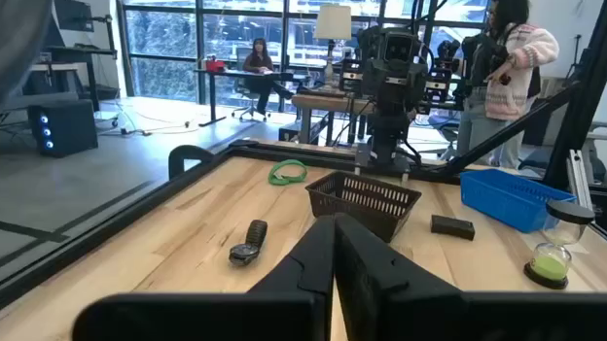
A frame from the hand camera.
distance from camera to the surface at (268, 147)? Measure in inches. The estimated depth of the surface at (268, 147) from the camera is 32.7in.
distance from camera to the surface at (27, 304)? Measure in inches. The estimated depth of the surface at (27, 304) from the camera is 12.1in.
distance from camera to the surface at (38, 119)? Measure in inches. The estimated depth of the surface at (38, 119) from the camera is 117.6in.
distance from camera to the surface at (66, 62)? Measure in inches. The estimated depth of the surface at (66, 62) from the camera is 134.6in.
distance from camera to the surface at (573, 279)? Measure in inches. The estimated depth of the surface at (573, 279) from the camera is 15.7in.
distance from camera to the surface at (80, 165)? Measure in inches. The estimated depth of the surface at (80, 165) from the camera is 117.0in.
